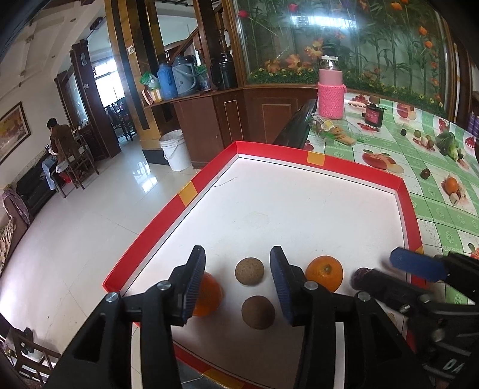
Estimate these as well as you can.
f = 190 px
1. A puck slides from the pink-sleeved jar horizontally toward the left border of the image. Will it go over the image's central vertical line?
Yes.
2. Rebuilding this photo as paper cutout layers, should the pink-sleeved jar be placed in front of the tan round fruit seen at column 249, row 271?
No.
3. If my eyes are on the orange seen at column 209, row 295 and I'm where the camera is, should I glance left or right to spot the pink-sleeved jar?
Right.
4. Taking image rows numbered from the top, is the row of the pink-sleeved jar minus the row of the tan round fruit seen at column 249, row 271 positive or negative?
Negative.
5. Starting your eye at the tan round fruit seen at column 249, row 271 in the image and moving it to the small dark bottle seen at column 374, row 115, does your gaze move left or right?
Right.
